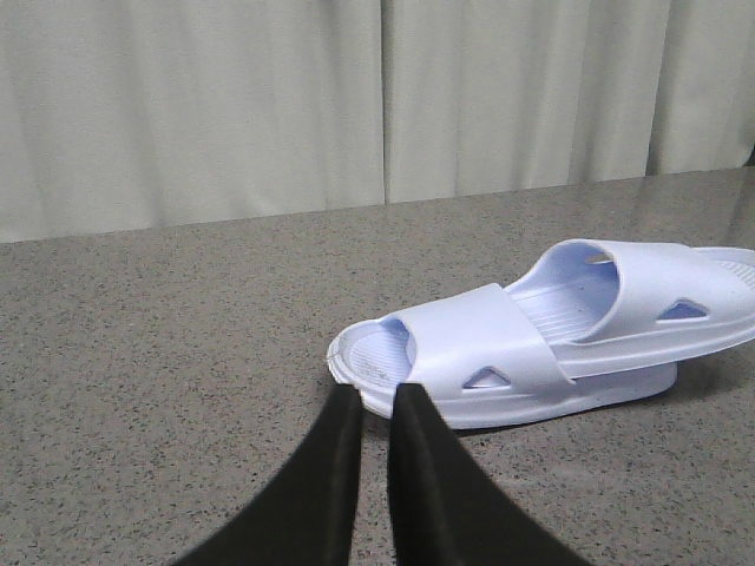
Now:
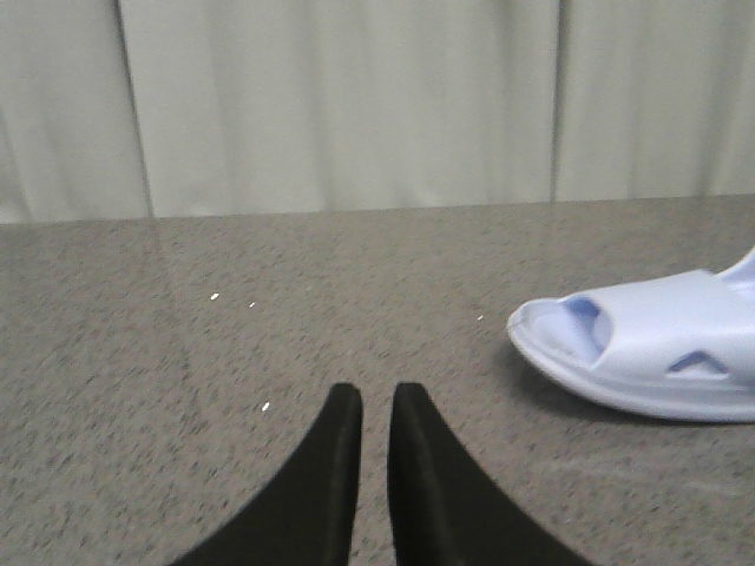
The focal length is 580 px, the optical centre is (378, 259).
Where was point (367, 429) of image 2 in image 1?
[186, 483]
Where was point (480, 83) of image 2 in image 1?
[305, 92]
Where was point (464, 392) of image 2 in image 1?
[287, 425]
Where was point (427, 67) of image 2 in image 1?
[249, 77]
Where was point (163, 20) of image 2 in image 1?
out of view
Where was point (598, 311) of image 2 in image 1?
[408, 331]
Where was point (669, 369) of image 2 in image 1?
[464, 385]
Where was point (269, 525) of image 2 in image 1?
on the gripper
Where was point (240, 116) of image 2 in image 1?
[42, 133]
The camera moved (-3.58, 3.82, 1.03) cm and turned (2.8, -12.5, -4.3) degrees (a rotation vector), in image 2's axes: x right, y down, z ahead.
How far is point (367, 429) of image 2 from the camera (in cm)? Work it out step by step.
Match in image 1: (186, 483)
Lens distortion: small
Corrected for the turn = (186, 483) rotated by (-2.8, 12.5, 4.3) degrees = (300, 494)
Shift in x = 300 - 367 = -67 px
Pixels from centre = 300 - 378 = -78 px
Depth = (focal length * move right - pixels from centre * move ahead) / shift = (580 * (-3.58) - (-78) * 1.03) / (-67) = (-2076.4 - (-80.34)) / (-67) = -1996.06 / (-67) = 29.8 cm
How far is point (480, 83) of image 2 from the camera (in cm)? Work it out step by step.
Match in image 1: (305, 92)
Lens distortion: small
Corrected for the turn = (305, 92) rotated by (-2.8, 12.5, 4.3) degrees = (444, 122)
Shift in y = 122 - 83 = 39 px
Pixels from centre = 122 - 259 = -137 px
Depth = (focal length * move down - pixels from centre * move ahead) / shift = (580 * 3.82 - (-137) * 1.03) / 39 = (2215.6 - (-141.11)) / 39 = 2356.71 / 39 = 60.4 cm
